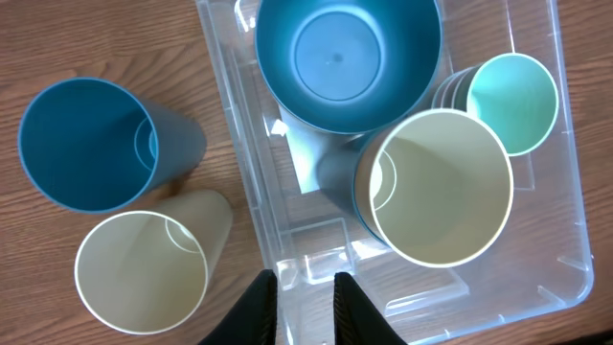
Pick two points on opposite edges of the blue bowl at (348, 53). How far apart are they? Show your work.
Actual size ~ 16.1 cm
Edges: (261, 67), (436, 67)
Apparent size = 436 - 261 = 175 px
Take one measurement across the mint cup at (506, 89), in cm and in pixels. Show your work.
Actual size ~ 7.5 cm
Edges: (483, 65), (548, 133)
Apparent size = sqrt((548 - 483)**2 + (133 - 65)**2) = 94 px
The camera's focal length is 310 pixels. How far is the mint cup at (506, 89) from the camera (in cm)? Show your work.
Depth = focal length * actual size / apparent size = 310 * 7.5 / 94 = 24.7 cm
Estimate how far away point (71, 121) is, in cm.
23.8
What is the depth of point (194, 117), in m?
0.369
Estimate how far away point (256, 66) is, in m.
0.365
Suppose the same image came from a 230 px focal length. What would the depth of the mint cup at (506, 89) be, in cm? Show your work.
Depth = focal length * actual size / apparent size = 230 * 7.5 / 94 = 18.4 cm
